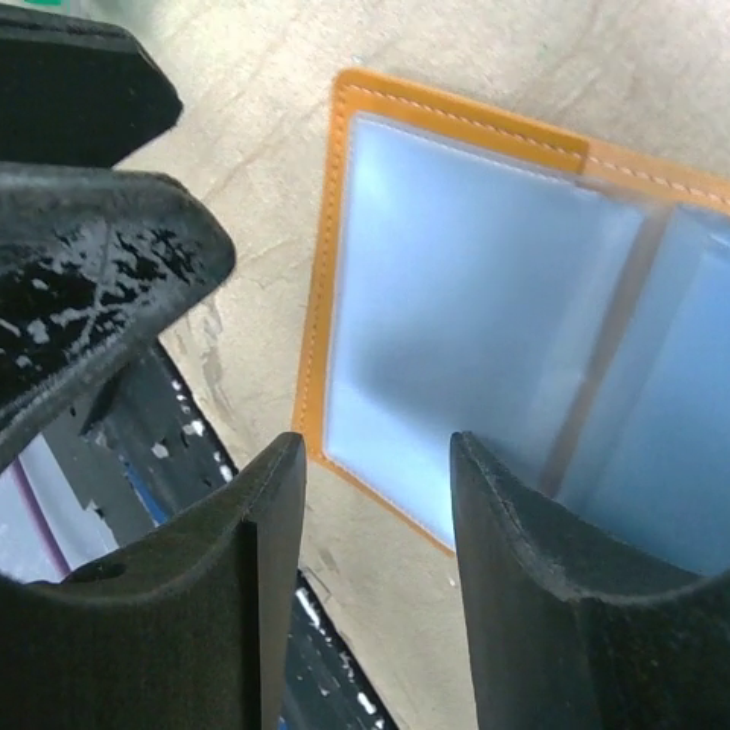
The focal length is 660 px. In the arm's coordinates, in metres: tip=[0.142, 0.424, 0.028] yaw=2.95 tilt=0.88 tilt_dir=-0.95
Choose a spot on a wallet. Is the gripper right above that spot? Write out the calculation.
Wallet: at (723, 371)
Going straight down, the gripper lands at: (423, 421)
Error right in the image ≈ 0.065 m
Error up in the image ≈ 0.029 m
Image right, in the arm's axes = (cos(yaw), sin(yaw)) = (cos(2.95), sin(2.95)) = (-0.982, 0.190)
Image up, in the arm's axes = (-sin(yaw), cos(yaw)) = (-0.190, -0.982)
Move = error right × image right + error up × image up = 0.065 × (-0.982, 0.190) + 0.029 × (-0.190, -0.982) = (-0.069, -0.016) m
New position = tip + move = (0.142, 0.424) + (-0.069, -0.016) = (0.073, 0.408) m
Distance to move = √((-0.069)² + (-0.016)²) = 0.071 m
Lined up (within 0.02 m)? 0.071 ≥ 0.02, so no
